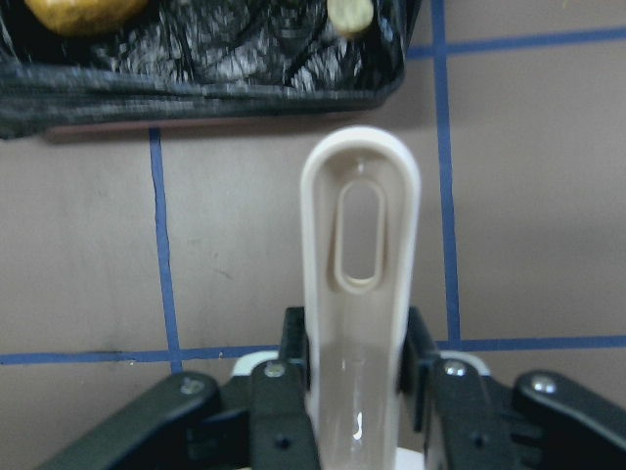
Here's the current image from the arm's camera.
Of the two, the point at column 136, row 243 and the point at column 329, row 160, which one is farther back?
The point at column 136, row 243
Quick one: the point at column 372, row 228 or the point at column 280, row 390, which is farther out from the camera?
The point at column 372, row 228
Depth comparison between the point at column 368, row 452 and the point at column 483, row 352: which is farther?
The point at column 483, row 352
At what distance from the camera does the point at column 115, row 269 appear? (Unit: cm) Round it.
43 centimetres
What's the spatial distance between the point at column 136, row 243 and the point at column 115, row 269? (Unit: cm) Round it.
3 centimetres
